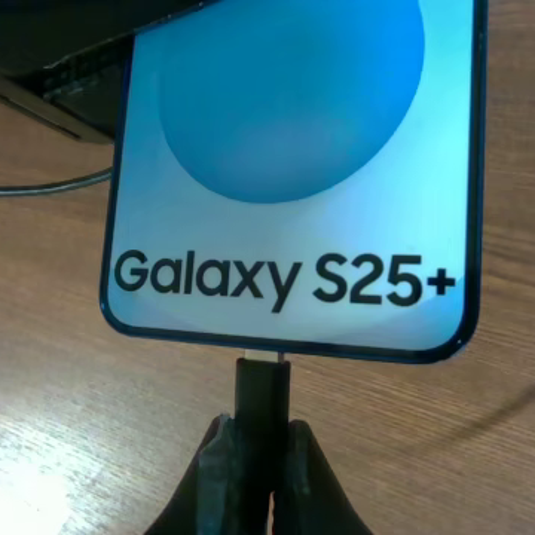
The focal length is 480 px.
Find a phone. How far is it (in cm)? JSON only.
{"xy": [296, 223], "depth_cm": 9.1}
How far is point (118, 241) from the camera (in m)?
0.104
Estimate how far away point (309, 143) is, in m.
0.092
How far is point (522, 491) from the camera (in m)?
0.234
